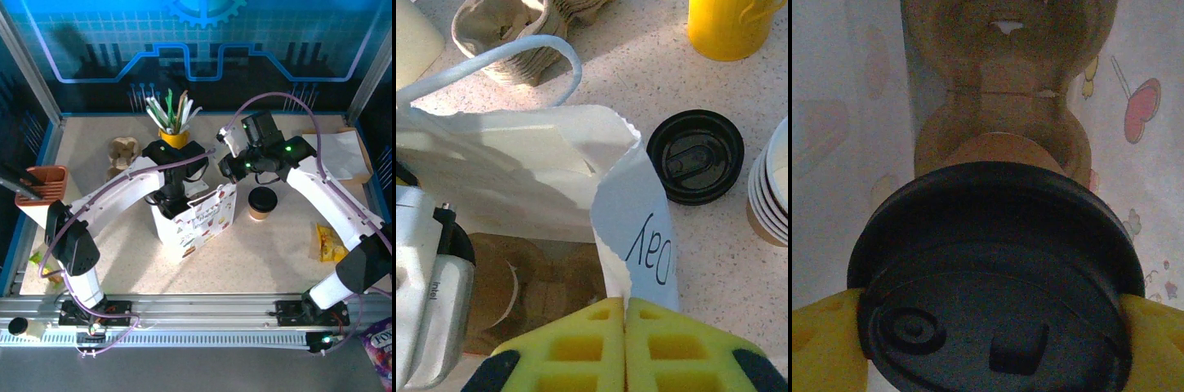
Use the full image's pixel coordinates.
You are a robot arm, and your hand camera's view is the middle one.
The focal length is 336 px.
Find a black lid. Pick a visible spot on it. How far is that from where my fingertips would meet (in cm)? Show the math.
Where the fingertips would meet: pixel (624, 314), depth: about 9.3 cm
Black lid: pixel (697, 156), depth: about 32.6 cm
Forward = object depth - fingertip depth = 32.6 - 9.3 = 23.3 cm
Right of the fingertips: about 7.4 cm
Down from the fingertips: about -6.7 cm
Total distance = sqrt(forward^2 + right^2 + down^2) = sqrt(23.3^2 + 7.4^2 + (-6.7)^2) = 25.3 cm
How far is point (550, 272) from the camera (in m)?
0.32
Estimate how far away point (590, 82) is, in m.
0.40
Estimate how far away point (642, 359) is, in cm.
6.0
